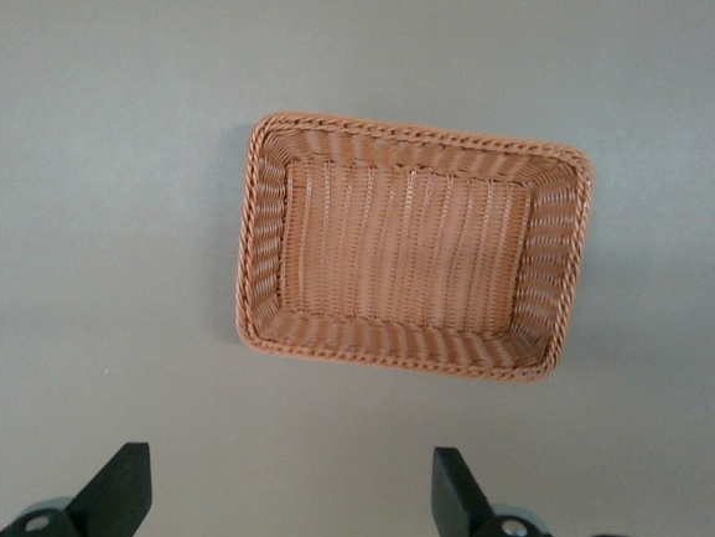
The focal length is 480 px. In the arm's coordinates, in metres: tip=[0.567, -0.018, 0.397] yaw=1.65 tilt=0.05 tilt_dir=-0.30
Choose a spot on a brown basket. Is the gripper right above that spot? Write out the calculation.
Brown basket: pixel (405, 246)
Where the gripper would land: (320, 297)
Offset right in the image ≈ 0.098 m
Offset up in the image ≈ 0.057 m
Image right, in the arm's axes = (cos(yaw), sin(yaw)) = (cos(1.65), sin(1.65)) = (-0.079, 0.997)
Image up, in the arm's axes = (-sin(yaw), cos(yaw)) = (-0.997, -0.079)
Move = offset right × image right + offset up × image up = 0.098 × (-0.079, 0.997) + 0.057 × (-0.997, -0.079) = (-0.065, 0.093) m
New position = tip + move = (0.567, -0.018) + (-0.065, 0.093) = (0.502, 0.075) m
Distance to move = √((-0.065)² + 0.093²) = 0.113 m
Lined up (within 0.02 m)? 0.113 ≥ 0.02, so no
